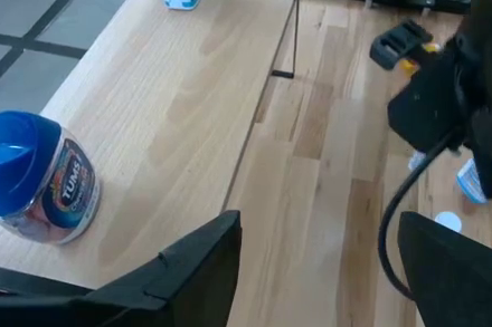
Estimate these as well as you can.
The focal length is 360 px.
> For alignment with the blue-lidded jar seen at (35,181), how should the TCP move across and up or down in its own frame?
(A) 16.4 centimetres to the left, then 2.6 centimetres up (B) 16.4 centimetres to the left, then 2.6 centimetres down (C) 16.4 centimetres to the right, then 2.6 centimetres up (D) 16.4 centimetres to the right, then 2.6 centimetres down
(B)
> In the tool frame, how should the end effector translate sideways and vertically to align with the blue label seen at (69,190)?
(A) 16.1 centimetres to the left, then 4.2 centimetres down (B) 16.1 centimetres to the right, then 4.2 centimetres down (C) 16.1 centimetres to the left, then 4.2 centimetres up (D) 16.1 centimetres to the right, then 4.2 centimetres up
(A)
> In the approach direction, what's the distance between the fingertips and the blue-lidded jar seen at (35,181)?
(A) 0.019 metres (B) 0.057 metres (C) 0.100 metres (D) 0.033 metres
(C)
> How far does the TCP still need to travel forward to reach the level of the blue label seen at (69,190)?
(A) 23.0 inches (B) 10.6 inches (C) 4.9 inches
(C)
